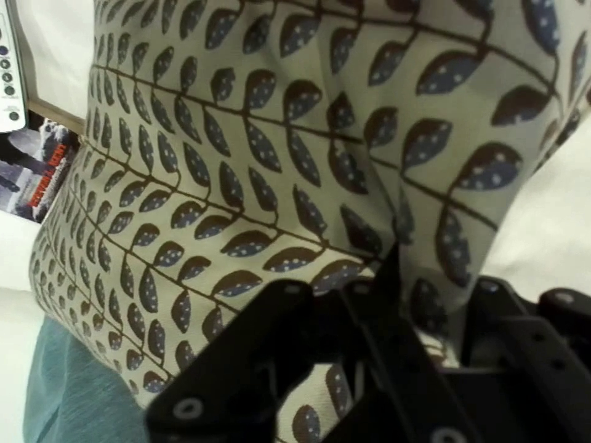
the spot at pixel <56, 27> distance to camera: 41.4 centimetres.
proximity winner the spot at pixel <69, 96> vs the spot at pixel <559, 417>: The spot at pixel <559, 417>.
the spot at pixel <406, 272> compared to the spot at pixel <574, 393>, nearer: The spot at pixel <574, 393>.
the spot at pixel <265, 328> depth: 10.7 centimetres.
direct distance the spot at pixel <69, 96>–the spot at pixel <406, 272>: 42.0 centimetres.
